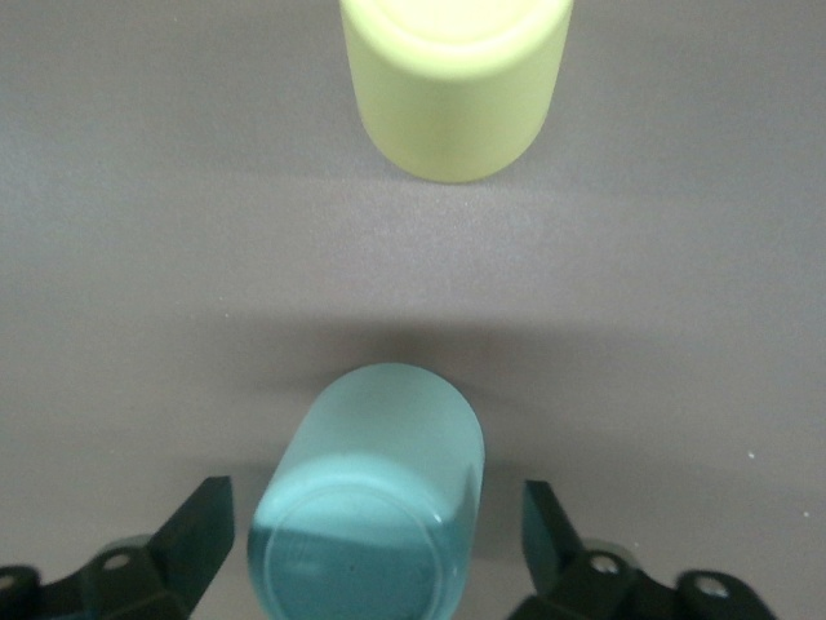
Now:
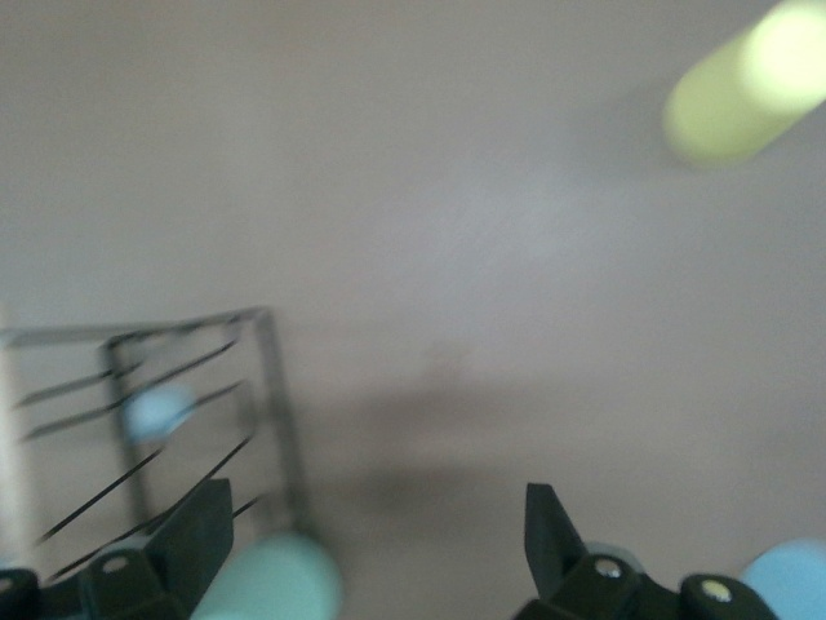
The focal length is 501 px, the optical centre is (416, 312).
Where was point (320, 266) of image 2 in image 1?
out of view
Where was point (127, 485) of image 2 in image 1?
out of view
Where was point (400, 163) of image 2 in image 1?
out of view
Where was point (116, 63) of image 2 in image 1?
out of view
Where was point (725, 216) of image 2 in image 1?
[388, 297]
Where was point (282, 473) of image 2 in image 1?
out of view
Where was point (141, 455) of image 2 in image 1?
out of view
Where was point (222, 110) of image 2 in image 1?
out of view
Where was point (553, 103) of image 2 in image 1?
[143, 21]
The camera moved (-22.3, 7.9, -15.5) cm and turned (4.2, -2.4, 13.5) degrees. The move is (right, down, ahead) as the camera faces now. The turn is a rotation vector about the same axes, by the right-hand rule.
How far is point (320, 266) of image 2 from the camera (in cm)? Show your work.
Same point in image 1: out of view, so can't triangulate
Depth: about 38.1 cm
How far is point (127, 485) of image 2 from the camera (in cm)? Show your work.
Same point in image 1: out of view, so can't triangulate
Depth: about 39.6 cm
